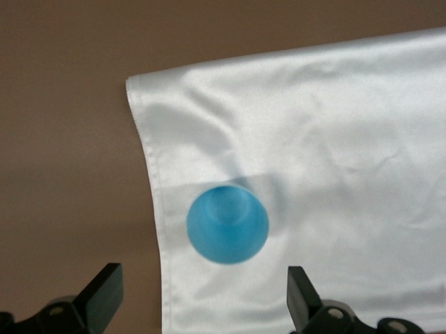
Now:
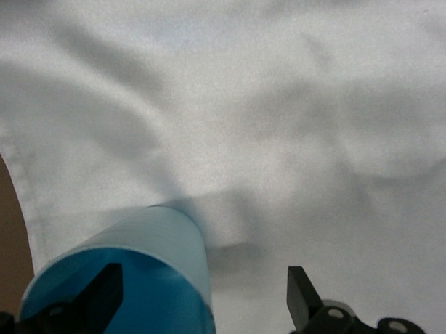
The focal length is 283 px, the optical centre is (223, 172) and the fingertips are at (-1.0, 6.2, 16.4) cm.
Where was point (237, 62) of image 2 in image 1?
[272, 105]
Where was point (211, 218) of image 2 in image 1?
[256, 188]
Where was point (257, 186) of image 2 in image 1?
[282, 171]
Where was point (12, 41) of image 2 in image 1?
[166, 95]
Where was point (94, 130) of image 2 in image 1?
[196, 139]
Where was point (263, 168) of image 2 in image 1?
[285, 161]
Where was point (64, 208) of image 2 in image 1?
[174, 182]
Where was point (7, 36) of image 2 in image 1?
[164, 93]
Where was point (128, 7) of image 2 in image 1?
[219, 78]
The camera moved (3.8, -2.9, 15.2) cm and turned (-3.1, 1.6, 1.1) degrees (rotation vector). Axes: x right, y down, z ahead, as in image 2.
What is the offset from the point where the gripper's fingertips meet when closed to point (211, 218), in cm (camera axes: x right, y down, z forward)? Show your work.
Same point in image 1: (256, 188)
Lens distortion: small
With the camera's turn undone = (256, 188) rotated by (3.1, -1.6, -1.1) degrees = (248, 172)
Shift in y = 172 − 218 = -46 px
Pixels from centre = 172 − 172 = 0 px
Depth = (focal length × move down − pixels from centre × move ahead) / shift = (283 × (-2.9) − 0 × 15.2) / (-46) = (-820.7 − 0) / (-46) = -820.7 / (-46) = 17.8 cm
Right of the camera = (x − centre x) × depth / focal length = (211 − 223) × 17.8 / 283 = -0.8 cm
Down from the camera = (y − centre y) × depth / focal length = (218 − 172) × 17.8 / 283 = 2.9 cm
From the fingertips = (right, down, depth) − fingertips = (-0.8, 2.9, 17.8) − (-1.0, 6.2, 16.4) = (0.2, -3.3, 1.4) cm
Between the fingers? no
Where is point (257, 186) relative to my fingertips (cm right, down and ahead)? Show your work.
Same point in image 1: (282, 171)
Lens distortion: small
With the camera's turn undone = (282, 171) rotated by (3.1, -1.6, -1.1) degrees = (274, 155)
Shift in y = 155 − 186 = -31 px
Pixels from centre = 155 − 172 = -17 px
Depth = (focal length × move down − pixels from centre × move ahead) / shift = (283 × (-2.9) − (-17) × 15.2) / (-31) = (-820.7 − (-258.4)) / (-31) = -562.3 / (-31) = 18.1 cm
Right of the camera = (x − centre x) × depth / focal length = (257 − 223) × 18.1 / 283 = 2.2 cm
Down from the camera = (y − centre y) × depth / focal length = (186 − 172) × 18.1 / 283 = 0.9 cm
From the fingertips = (right, down, depth) − fingertips = (2.2, 0.9, 18.1) − (-1.0, 6.2, 16.4) = (3.2, -5.3, 1.7) cm
Between the fingers? no
